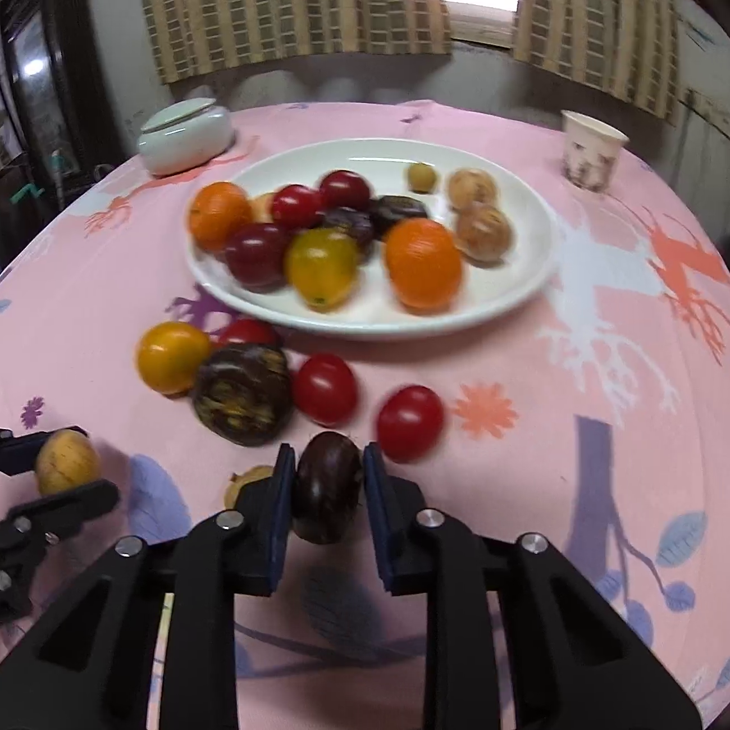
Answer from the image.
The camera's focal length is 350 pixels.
### If the small yellow fruit at column 65, row 465 were slid straight toward the red tomato at column 412, row 416, would it move left or right across the image?
A) right B) left
A

### If a laser dot intended for the small yellow fruit at column 65, row 465 fell on the paper cup at column 587, row 160, would the dot be off to the left or right of where it should be?
A) right B) left
A

### If this picture were projected onto a translucent screen, which side would the paper cup at column 587, row 160 be on for someone watching from behind it: left or right?
A) right B) left
B

### Would the paper cup at column 587, row 160 need a longer hook than the red tomato at column 412, row 416 to pull it in to the camera?
A) no B) yes
B

